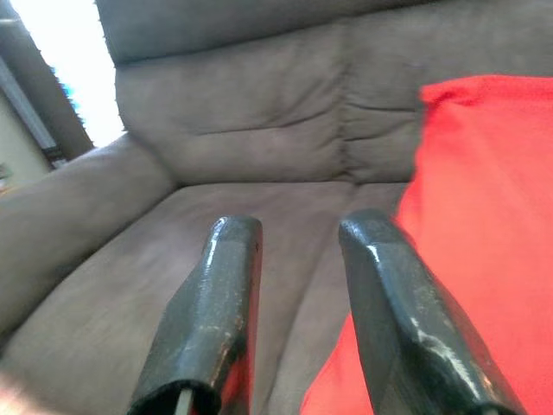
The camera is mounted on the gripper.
(1) How much further from the lens than the spot at pixel x=392, y=296 is the spot at pixel x=502, y=200 (centimetres)? Answer in JSON.
Solution: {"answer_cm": 30.0}
(2) Does the spot at pixel x=272, y=52 lie farther from the camera than the spot at pixel x=86, y=313? Answer in JSON.
Solution: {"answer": true}
(3) depth of the spot at pixel x=362, y=110
Use centimetres. Answer in JSON.
Solution: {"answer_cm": 68.8}
